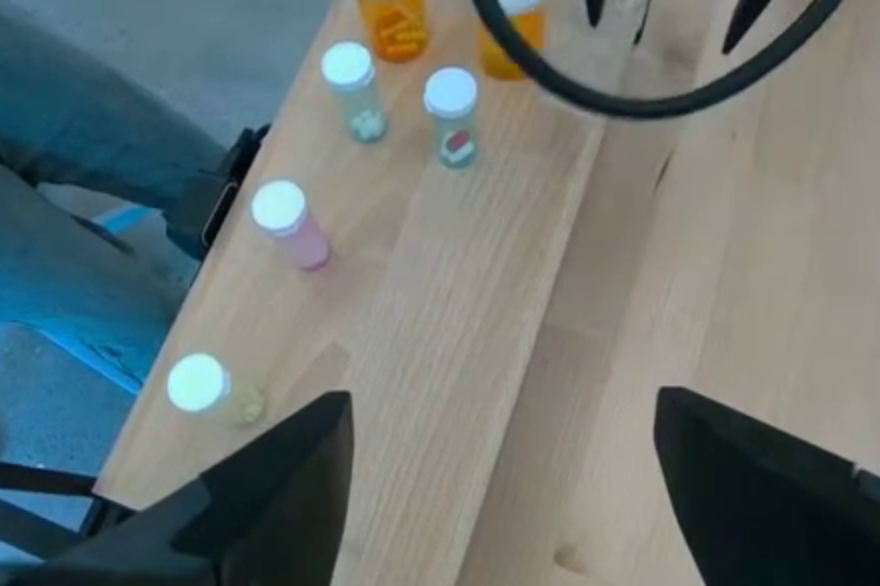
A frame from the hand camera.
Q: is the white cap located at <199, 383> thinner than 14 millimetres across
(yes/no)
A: no
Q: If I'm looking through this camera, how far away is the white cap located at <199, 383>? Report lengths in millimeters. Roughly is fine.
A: 292 millimetres
